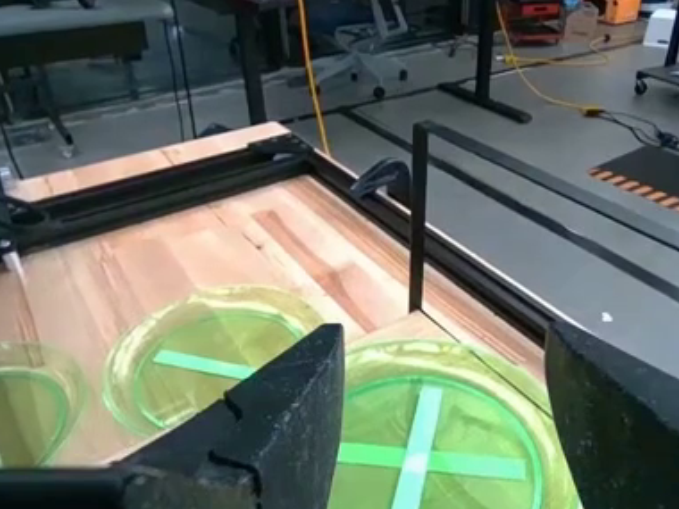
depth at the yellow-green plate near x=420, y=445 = 12.0 inches
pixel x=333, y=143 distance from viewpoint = 115.0 inches
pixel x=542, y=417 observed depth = 12.2 inches
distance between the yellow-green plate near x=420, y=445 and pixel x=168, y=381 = 7.8 inches
